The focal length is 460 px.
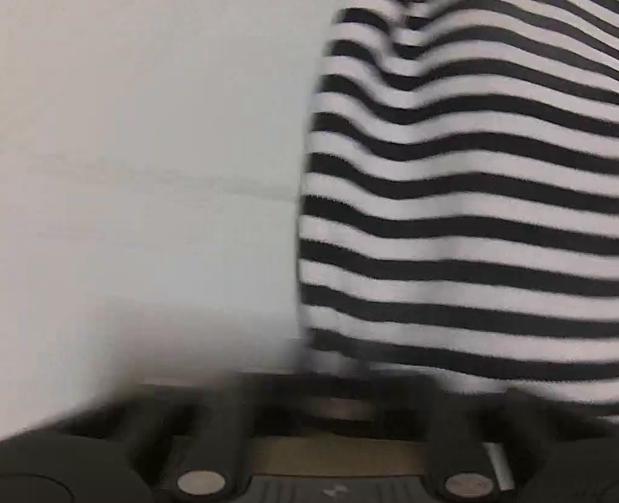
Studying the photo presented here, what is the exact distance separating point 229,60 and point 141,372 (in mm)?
142

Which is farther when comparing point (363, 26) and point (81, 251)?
point (363, 26)

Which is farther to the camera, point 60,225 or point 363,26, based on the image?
point 363,26

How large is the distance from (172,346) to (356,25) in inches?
6.73

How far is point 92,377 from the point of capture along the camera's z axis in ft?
0.54

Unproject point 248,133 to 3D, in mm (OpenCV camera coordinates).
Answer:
(-27, -50, 190)

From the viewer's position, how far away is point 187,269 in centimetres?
17.7

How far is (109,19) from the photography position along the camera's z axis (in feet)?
0.63

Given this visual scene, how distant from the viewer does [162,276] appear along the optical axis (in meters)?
0.17

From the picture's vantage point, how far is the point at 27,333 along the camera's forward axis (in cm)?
16.3

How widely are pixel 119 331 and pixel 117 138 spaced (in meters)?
0.08

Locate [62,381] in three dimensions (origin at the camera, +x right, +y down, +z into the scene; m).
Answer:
(-0.102, 0.053, 0.162)

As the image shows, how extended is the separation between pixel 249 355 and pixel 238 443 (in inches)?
4.03

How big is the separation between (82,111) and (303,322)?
13.7 centimetres

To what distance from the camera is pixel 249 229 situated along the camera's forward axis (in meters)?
0.18

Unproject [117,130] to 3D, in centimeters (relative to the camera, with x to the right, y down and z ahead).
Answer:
(-8.5, -5.3, 18.3)

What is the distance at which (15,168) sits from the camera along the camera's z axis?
17.4 centimetres

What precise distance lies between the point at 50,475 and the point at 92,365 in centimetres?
11.9

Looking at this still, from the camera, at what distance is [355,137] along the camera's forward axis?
18.9 cm

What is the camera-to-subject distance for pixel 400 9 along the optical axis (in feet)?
0.69
